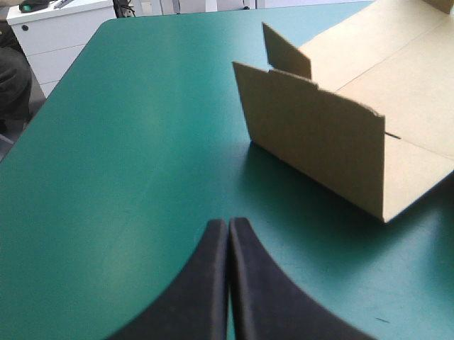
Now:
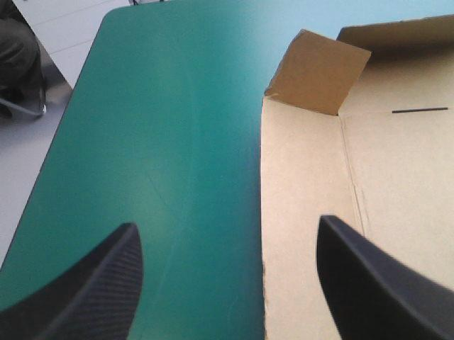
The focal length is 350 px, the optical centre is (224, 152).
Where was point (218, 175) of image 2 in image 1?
[196, 131]
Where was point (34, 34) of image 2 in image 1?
[28, 63]
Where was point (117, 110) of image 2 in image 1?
[105, 86]
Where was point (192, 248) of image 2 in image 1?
[166, 182]
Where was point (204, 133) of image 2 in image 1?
[185, 102]
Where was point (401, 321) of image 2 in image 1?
on the gripper
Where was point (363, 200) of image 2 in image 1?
hidden
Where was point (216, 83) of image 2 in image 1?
[199, 69]
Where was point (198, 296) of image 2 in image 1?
[169, 217]
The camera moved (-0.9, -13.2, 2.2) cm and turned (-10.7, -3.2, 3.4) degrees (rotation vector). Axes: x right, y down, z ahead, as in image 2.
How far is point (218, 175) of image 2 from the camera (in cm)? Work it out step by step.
Match in image 1: (196, 131)
Lens distortion: small
With the camera's turn undone = (196, 131) rotated by (10.7, 3.2, -3.4) degrees = (212, 65)
Parallax in y = 65 − 175 = -110 px
Pixels from centre = 65 − 152 = -87 px
Depth = (focal length × move down − pixels from centre × move ahead) ÷ parallax = (350 × (-13.2) − (-87) × 2.2) ÷ (-110) = (-4620 − (-191.4)) ÷ (-110) = -4428.6 ÷ (-110) = 40.3 cm
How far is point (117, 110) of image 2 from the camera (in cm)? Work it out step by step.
Match in image 1: (105, 86)
Lens distortion: small
With the camera's turn undone = (105, 86) rotated by (10.7, 3.2, -3.4) degrees = (115, 24)
Parallax in y = 24 − 110 = -86 px
Pixels from centre = 24 − 152 = -128 px
Depth = (focal length × move down − pixels from centre × move ahead) ÷ parallax = (350 × (-13.2) − (-128) × 2.2) ÷ (-86) = (-4620 − (-281.6)) ÷ (-86) = -4338.4 ÷ (-86) = 50.4 cm
